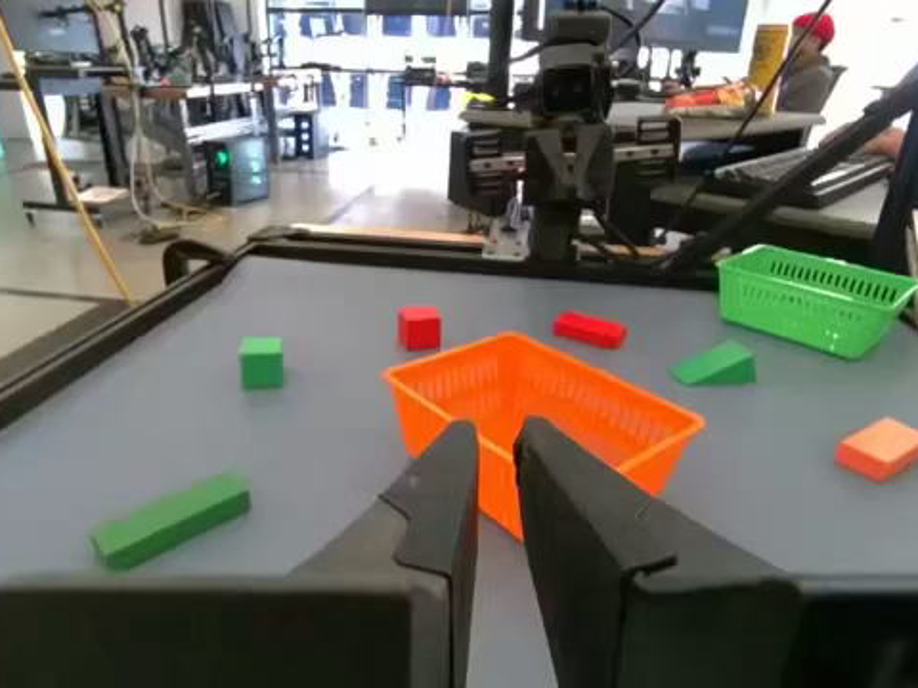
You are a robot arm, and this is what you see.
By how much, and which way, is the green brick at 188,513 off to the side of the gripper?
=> Maybe 5.6in to the left.
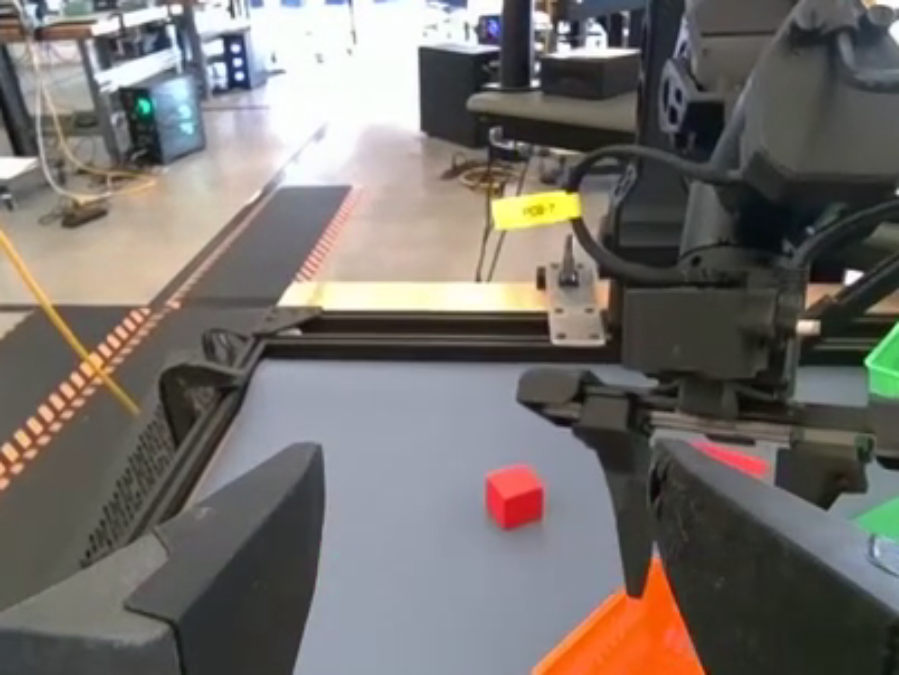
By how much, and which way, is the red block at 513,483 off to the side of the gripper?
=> Maybe 2.2in to the right.
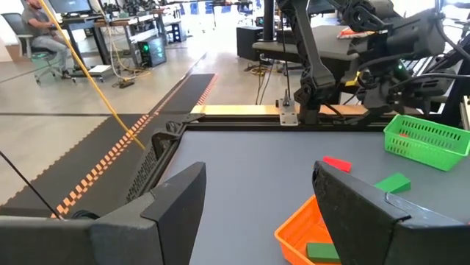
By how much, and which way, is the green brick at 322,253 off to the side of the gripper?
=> Maybe 4.6in to the right.
